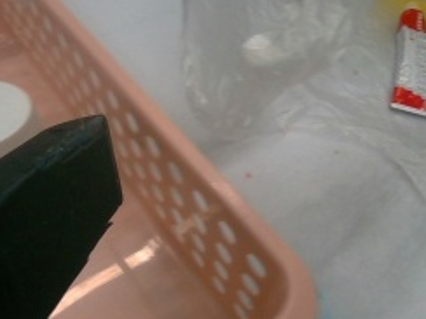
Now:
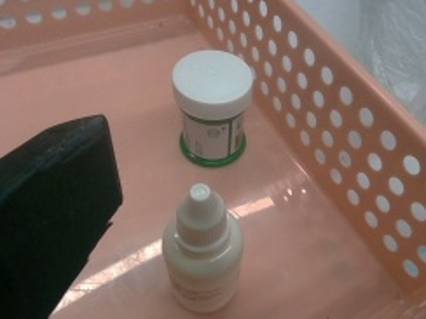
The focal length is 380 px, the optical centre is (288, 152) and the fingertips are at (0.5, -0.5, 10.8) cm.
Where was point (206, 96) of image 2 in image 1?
out of view
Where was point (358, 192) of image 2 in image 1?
[179, 228]
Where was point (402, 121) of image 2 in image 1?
[178, 151]
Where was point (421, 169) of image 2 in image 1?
[209, 207]
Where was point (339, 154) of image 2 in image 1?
[153, 189]
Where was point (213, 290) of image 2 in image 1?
out of view
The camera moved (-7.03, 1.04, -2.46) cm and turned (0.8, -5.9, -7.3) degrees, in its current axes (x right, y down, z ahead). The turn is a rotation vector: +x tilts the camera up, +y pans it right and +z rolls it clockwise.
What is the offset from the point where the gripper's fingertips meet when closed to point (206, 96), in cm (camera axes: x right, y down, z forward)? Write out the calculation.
Match in image 1: out of view, so can't triangulate
Depth ≈ 18.1 cm
Right of the camera = (x − centre x) × depth / focal length = (206 − 288) × 18.1 / 380 = -3.9 cm
Down from the camera = (y − centre y) × depth / focal length = (96 − 152) × 18.1 / 380 = -2.7 cm
From the fingertips = (right, down, depth) − fingertips = (-3.9, -2.7, 18.1) − (0.5, -0.5, 10.8) = (-4.4, -2.2, 7.3) cm
Between the fingers? no
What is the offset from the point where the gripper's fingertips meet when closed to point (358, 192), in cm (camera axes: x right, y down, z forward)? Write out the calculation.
Match in image 1: (179, 228)
Lens distortion: small
With the camera's turn undone = (179, 228) rotated by (-0.8, 5.9, 7.3) degrees = (211, 220)
Disparity in x = 211 − 358 = -147 px
Pixels from centre = 211 − 288 = -77 px
Depth = (focal length × move right − pixels from centre × move ahead) / disparity = (380 × (-7.03) − (-77) × (-2.46)) / (-147) = (-2671.4 − 189.42) / (-147) = -2860.82 / (-147) = 19.5 cm
Right of the camera = (x − centre x) × depth / focal length = (358 − 288) × 19.5 / 380 = 3.6 cm
Down from the camera = (y − centre y) × depth / focal length = (192 − 152) × 19.5 / 380 = 2.1 cm
From the fingertips = (right, down, depth) − fingertips = (3.6, 2.1, 19.5) − (0.5, -0.5, 10.8) = (3.1, 2.6, 8.7) cm
Between the fingers? no
